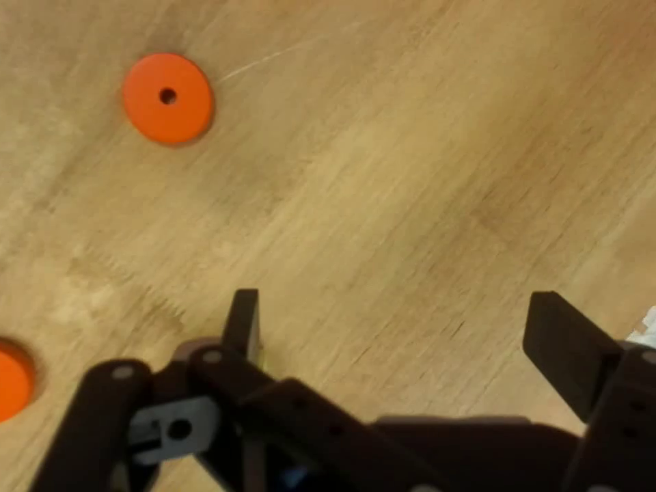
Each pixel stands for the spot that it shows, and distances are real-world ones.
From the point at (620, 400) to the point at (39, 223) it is 0.216 m.
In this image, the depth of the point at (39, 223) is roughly 0.211 m.
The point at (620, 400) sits 0.095 m from the camera.
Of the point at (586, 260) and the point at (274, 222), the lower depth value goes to the point at (274, 222).
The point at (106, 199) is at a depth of 0.216 m.
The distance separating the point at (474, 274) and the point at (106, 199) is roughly 0.186 m.
